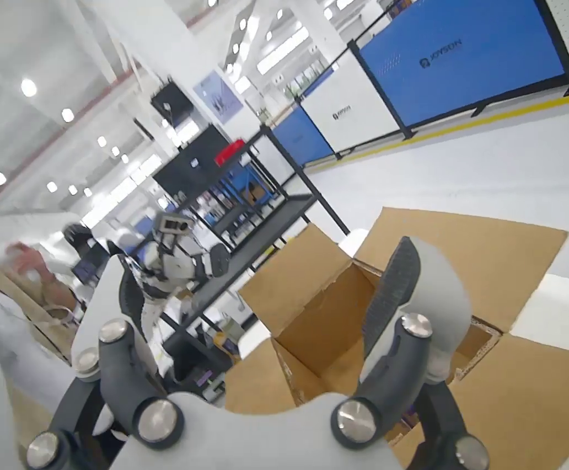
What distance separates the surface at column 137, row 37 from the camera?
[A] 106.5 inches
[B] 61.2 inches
[A] 106.5 inches
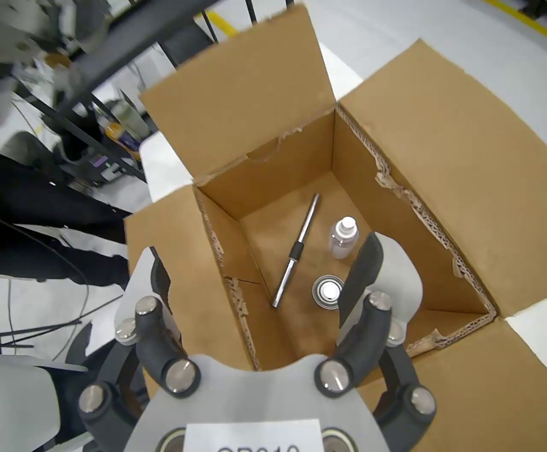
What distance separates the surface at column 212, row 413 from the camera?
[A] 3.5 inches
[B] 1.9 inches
[B] 1.9 inches
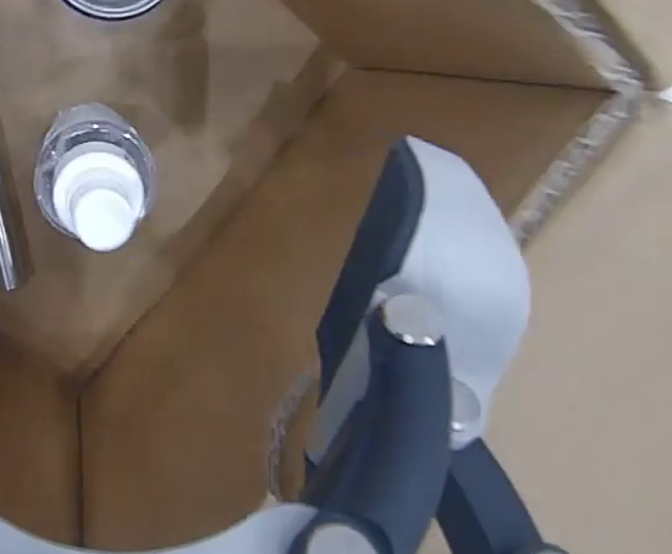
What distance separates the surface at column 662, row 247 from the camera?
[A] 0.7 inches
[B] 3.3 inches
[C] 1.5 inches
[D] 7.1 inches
[D] 7.1 inches
